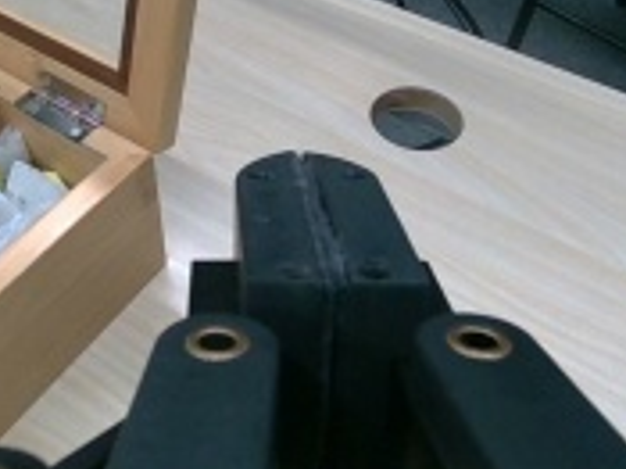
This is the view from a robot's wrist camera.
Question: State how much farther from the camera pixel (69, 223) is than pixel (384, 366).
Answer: 7.5 inches

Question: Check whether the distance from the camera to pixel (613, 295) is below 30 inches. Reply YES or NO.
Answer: YES

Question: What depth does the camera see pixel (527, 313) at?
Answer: 14.0 inches

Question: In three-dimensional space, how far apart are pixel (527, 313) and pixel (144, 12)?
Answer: 8.2 inches

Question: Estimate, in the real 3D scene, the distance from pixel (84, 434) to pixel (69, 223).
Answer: 3.4 inches

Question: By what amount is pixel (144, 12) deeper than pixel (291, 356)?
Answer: 7.5 inches

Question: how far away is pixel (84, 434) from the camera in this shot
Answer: 12.0 inches

